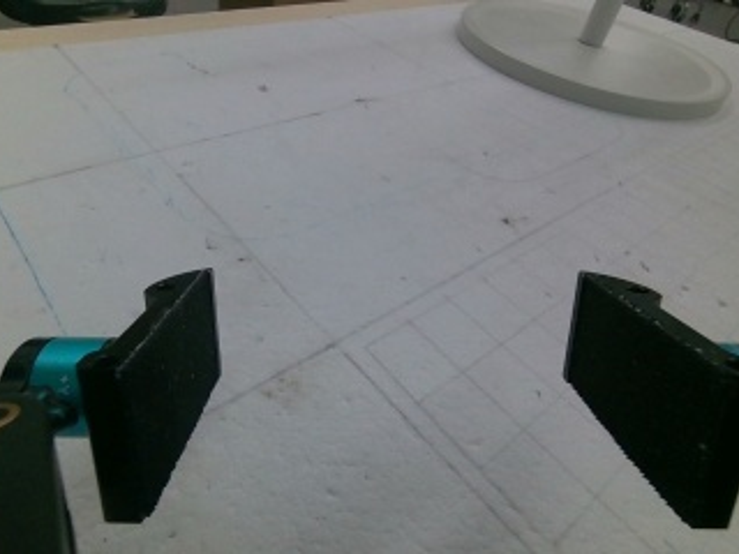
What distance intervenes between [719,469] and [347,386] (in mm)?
93

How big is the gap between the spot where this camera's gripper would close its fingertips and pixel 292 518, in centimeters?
5.3

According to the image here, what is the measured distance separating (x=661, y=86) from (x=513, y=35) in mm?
112

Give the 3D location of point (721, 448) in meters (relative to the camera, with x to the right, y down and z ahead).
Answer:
(0.046, 0.023, 0.068)

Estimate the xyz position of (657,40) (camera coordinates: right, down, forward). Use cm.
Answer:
(25.2, -20.8, 45.0)

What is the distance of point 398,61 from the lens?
346mm

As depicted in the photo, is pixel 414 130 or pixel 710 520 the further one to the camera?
pixel 414 130

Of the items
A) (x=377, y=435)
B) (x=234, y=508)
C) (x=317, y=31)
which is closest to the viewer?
(x=234, y=508)

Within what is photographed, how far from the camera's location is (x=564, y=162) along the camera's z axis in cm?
27.4

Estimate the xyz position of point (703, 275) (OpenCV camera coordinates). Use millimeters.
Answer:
(141, 0, 218)

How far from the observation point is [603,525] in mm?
129

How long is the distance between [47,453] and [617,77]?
1.323ft

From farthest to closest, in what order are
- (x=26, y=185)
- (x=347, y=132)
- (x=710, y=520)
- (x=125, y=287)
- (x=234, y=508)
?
(x=347, y=132) → (x=26, y=185) → (x=125, y=287) → (x=234, y=508) → (x=710, y=520)

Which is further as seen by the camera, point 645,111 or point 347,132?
point 645,111

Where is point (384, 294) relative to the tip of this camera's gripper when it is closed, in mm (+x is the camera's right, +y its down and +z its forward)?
(1, -1, 62)

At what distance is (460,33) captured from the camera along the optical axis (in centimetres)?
39.5

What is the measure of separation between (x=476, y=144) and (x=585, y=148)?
68 mm

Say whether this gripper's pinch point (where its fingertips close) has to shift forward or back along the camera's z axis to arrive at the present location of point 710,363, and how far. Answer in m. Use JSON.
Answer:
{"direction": "back", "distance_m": 0.045}

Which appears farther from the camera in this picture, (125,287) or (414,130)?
(414,130)

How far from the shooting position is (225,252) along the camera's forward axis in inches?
6.95

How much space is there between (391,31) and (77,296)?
0.329 meters

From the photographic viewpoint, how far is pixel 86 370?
2.55 inches

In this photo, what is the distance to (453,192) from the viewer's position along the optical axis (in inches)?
9.18

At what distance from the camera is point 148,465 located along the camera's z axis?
0.071 metres

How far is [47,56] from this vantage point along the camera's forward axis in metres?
0.266

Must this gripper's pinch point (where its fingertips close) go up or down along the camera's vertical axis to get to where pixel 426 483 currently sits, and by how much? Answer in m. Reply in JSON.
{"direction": "down", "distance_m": 0.045}

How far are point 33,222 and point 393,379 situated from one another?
137 millimetres
